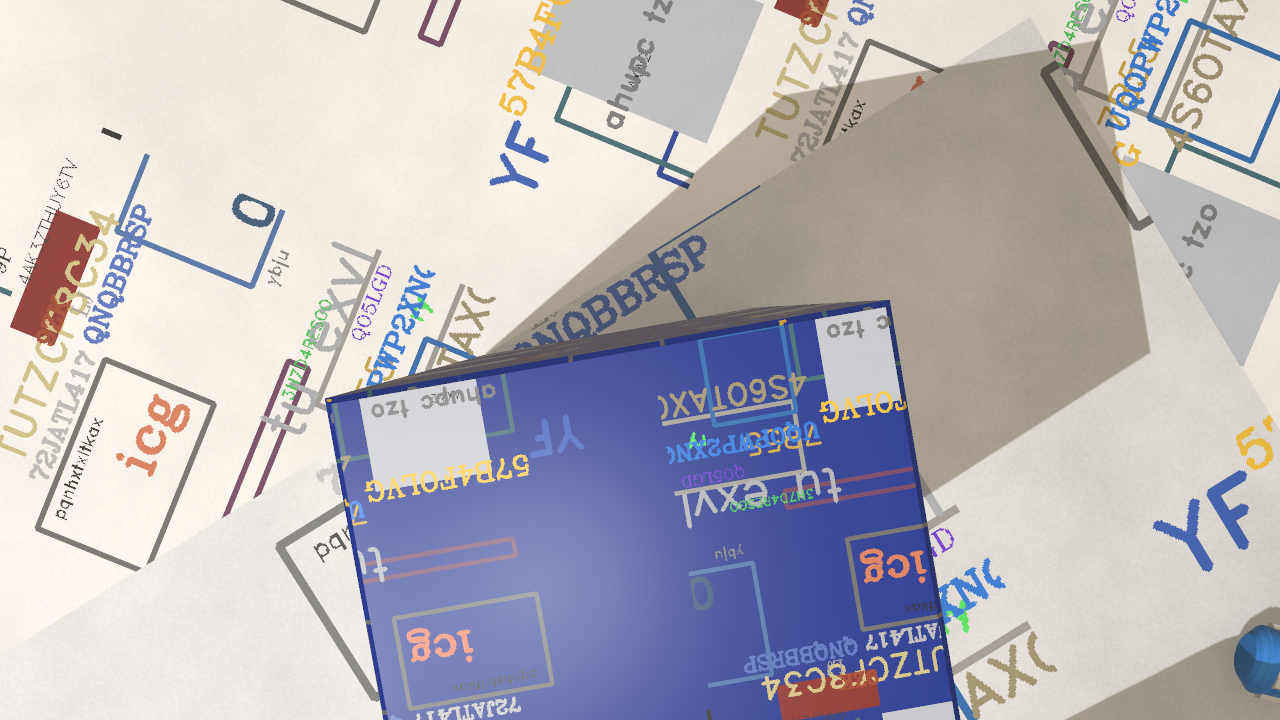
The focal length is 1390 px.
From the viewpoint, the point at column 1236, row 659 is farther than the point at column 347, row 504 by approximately 18.5 centimetres.
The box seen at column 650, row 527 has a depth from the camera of 17.4 centimetres.
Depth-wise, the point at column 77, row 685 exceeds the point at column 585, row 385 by 19.0 centimetres.
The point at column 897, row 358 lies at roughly 17.4 centimetres from the camera.
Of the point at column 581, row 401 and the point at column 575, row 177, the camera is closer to the point at column 581, row 401.
